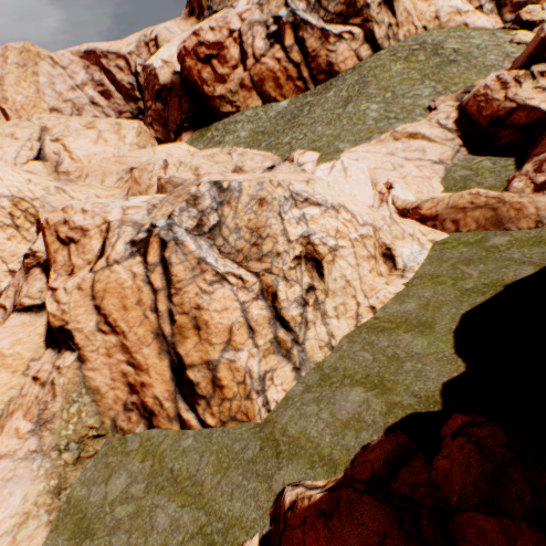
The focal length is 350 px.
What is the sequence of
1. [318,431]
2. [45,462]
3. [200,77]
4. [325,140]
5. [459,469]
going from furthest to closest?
[200,77]
[325,140]
[45,462]
[318,431]
[459,469]

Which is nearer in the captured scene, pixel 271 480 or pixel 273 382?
pixel 271 480

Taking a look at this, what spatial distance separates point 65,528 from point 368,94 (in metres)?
41.2

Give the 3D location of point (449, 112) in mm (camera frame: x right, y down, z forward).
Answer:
(13038, -11772, 27465)

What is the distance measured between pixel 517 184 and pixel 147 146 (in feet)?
131

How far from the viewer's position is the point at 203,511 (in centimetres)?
1003

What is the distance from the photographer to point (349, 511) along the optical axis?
24.5ft

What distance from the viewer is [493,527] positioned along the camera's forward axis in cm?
638

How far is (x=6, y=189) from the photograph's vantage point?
25.8 meters

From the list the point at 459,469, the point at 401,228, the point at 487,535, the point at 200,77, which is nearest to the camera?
the point at 487,535

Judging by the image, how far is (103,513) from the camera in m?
11.3

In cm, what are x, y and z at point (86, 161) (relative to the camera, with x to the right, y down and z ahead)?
(-2174, -1278, 4197)

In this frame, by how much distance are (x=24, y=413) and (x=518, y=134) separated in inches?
1210

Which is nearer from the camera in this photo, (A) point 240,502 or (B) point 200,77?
(A) point 240,502

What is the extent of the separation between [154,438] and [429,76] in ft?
134

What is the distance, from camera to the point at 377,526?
7.01 m

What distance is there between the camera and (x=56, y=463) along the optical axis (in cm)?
1268

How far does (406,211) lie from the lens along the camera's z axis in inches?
788

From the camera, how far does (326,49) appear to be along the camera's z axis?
46.6 m

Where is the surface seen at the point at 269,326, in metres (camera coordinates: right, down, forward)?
(-0.15, 2.05, 13.13)

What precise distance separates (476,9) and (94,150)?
5677cm

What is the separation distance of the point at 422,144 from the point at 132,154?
27842mm

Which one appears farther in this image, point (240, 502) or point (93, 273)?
point (93, 273)
